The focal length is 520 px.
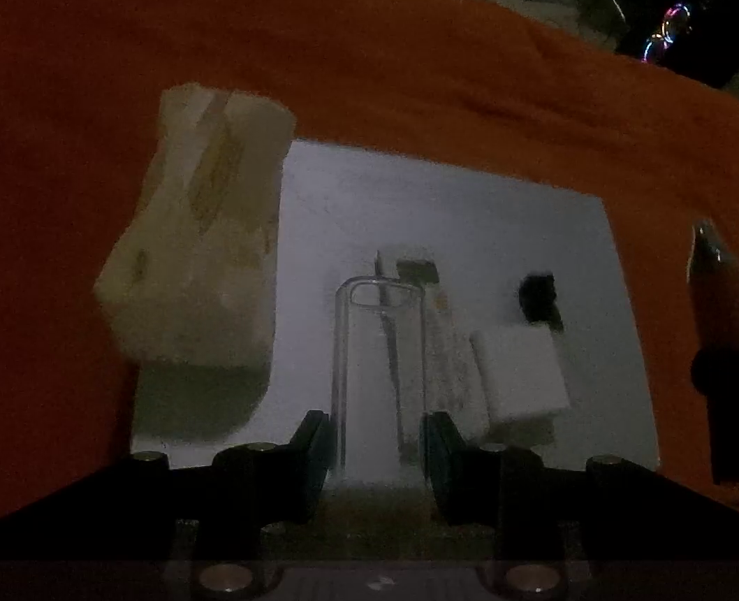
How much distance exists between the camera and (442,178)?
0.387m

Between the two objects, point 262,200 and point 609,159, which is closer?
point 262,200

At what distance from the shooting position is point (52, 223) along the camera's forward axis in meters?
0.330

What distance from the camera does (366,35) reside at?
0.495 meters

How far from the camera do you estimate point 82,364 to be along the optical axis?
295mm

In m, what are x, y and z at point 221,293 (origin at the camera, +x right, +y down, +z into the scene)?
(-0.066, -0.003, 0.230)

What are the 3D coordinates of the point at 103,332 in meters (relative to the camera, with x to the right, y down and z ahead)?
(-0.170, 0.020, 0.307)

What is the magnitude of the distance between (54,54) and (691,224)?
2.213ft

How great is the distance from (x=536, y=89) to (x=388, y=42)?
169mm

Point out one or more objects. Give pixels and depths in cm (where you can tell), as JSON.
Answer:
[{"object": "white sheet", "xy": [455, 207], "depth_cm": 37.6}, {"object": "clear tube", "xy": [378, 368]}]

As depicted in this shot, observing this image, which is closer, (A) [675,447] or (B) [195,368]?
(B) [195,368]

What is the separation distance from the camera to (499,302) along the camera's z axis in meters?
0.346

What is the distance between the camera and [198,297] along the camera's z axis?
0.219 meters

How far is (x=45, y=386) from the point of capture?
0.928 ft

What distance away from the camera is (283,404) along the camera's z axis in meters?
0.280

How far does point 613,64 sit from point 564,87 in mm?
132

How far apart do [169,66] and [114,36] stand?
82 millimetres
